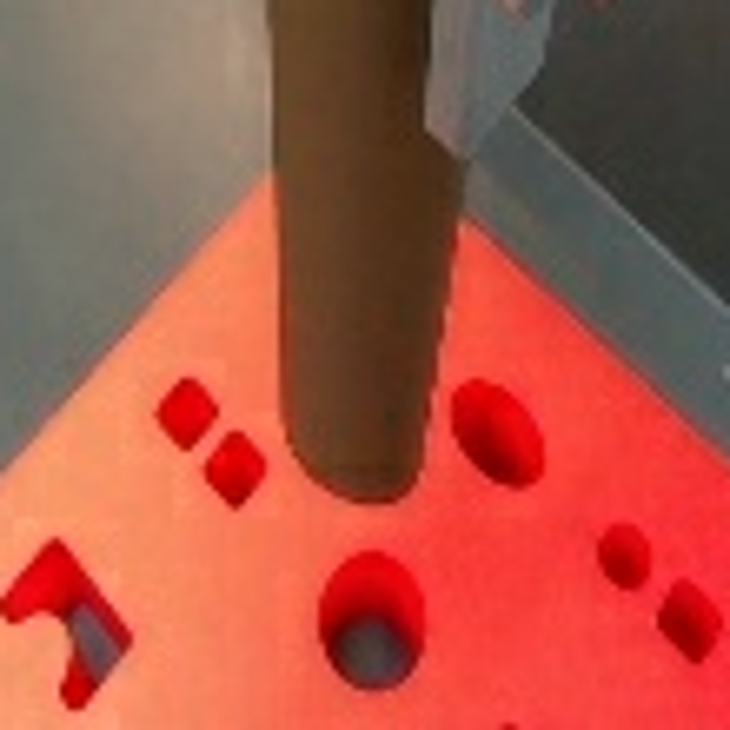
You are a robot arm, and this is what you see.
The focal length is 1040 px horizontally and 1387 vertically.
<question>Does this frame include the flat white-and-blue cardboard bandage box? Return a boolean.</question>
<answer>False</answer>
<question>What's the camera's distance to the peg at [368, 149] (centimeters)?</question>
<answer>The distance from the camera to the peg at [368, 149] comes out to 15.9cm.</answer>
